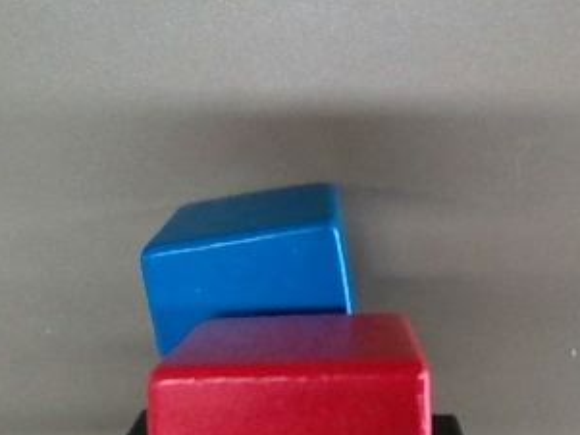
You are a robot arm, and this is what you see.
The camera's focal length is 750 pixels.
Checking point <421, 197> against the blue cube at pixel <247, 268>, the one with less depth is the blue cube at pixel <247, 268>.
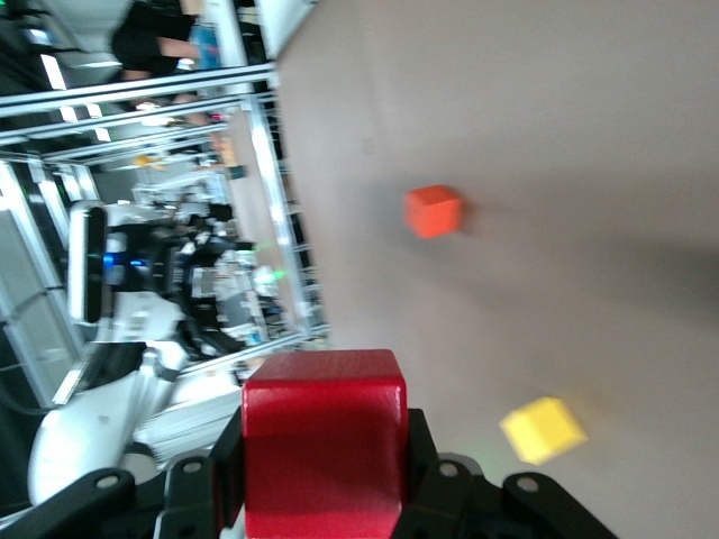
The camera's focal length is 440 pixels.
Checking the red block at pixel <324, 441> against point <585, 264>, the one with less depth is the red block at pixel <324, 441>.
